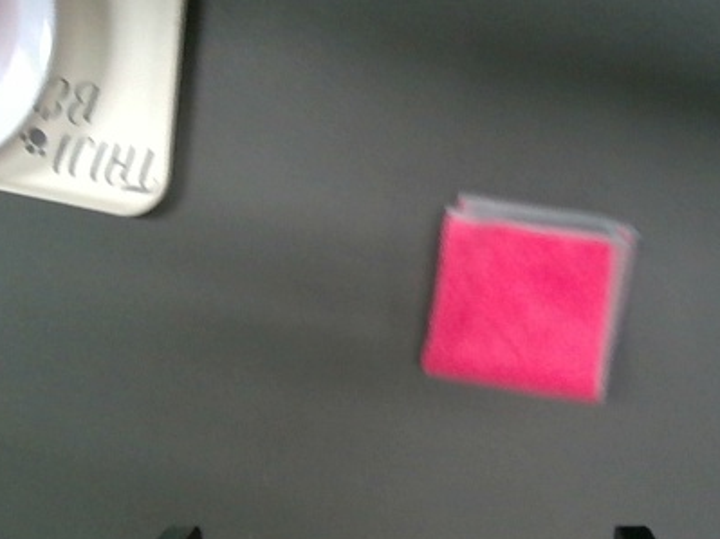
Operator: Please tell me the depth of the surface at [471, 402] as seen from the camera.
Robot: 48.3 centimeters.
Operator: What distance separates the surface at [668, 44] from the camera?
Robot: 41.6 centimeters.
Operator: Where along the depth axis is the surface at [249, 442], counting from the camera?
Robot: 53.1 centimeters.
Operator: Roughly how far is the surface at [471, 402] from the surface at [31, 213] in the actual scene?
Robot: 35.2 centimeters.
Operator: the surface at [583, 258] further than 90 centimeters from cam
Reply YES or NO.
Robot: NO.
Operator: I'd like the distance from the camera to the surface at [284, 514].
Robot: 53.4 centimeters.
